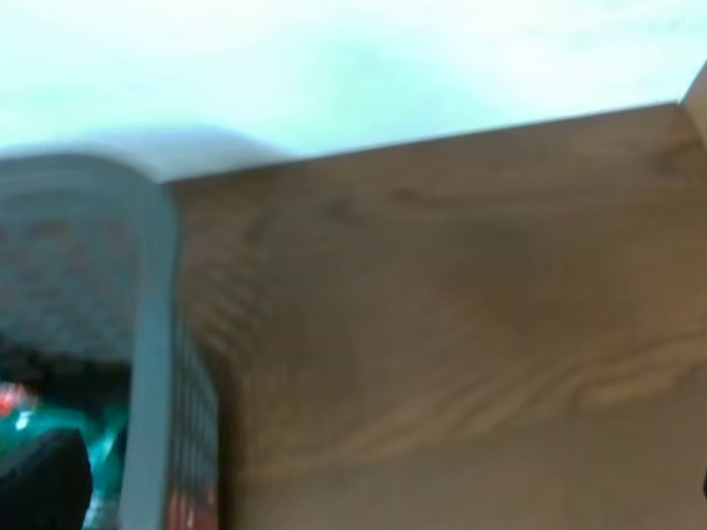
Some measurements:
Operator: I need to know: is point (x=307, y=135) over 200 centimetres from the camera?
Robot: No
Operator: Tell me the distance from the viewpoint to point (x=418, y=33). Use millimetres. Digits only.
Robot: 549
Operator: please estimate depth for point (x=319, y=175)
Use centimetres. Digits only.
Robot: 66.8
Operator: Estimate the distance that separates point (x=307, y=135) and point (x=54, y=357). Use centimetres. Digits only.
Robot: 33.8
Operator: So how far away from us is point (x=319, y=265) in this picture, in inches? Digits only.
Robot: 23.9
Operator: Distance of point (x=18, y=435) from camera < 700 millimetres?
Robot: Yes
